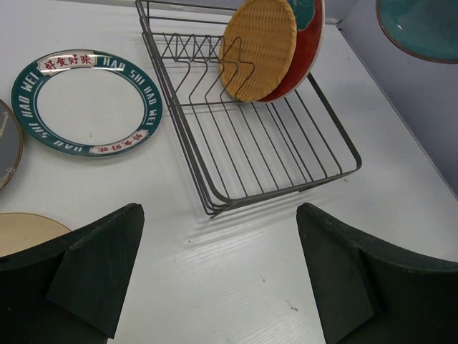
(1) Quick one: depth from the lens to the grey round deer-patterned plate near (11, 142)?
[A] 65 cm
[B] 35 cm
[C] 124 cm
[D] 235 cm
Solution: [B] 35 cm
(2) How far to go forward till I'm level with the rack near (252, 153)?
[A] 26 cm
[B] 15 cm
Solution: [A] 26 cm
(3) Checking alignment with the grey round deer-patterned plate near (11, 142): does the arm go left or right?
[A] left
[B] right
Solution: [A] left
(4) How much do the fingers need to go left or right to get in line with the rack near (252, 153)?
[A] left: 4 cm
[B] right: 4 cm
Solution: [B] right: 4 cm
